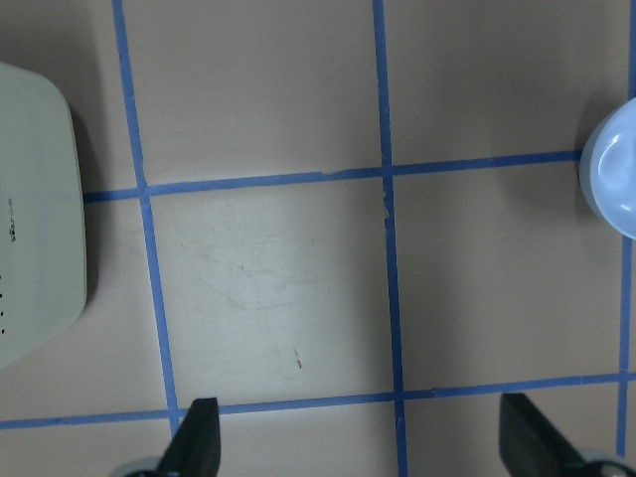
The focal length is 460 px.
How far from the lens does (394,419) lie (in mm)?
496

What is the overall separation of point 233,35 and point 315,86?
90mm

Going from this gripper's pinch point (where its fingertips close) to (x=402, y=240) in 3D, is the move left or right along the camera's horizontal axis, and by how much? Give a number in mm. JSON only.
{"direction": "right", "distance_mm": 71}

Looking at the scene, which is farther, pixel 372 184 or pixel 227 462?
pixel 227 462

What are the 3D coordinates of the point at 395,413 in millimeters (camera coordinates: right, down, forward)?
(80, 186, 495)

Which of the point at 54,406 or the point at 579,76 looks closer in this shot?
the point at 579,76

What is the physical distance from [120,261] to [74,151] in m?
0.115

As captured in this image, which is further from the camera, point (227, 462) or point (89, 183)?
point (227, 462)

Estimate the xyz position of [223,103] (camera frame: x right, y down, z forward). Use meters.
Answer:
(-0.094, -0.131, 0.442)

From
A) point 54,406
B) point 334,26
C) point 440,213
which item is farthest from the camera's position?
point 54,406

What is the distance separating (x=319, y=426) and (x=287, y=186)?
0.259 meters

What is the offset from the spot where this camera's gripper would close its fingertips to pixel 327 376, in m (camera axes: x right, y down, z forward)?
(-0.005, 0.086, 0.327)

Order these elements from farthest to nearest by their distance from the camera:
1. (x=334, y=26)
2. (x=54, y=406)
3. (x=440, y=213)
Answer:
(x=54, y=406) → (x=440, y=213) → (x=334, y=26)

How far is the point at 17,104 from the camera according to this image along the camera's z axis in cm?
35.5

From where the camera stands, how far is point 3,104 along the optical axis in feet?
1.117

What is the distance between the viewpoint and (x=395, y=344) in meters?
0.482

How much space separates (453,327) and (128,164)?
36.6 centimetres

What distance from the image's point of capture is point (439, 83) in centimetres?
44.1

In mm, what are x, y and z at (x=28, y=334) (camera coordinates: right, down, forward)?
(-233, 75, 367)

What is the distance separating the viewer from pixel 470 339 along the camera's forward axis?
48.2 centimetres

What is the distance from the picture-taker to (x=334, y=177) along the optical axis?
0.454 m

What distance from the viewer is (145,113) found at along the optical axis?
443 millimetres

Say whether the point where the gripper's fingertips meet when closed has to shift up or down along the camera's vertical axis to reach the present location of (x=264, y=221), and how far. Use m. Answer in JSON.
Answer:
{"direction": "up", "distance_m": 0.077}

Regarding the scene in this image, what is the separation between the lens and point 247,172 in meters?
0.453

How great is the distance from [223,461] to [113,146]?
0.350 metres

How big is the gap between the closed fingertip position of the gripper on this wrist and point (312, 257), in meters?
0.310

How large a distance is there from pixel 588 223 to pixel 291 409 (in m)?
0.362
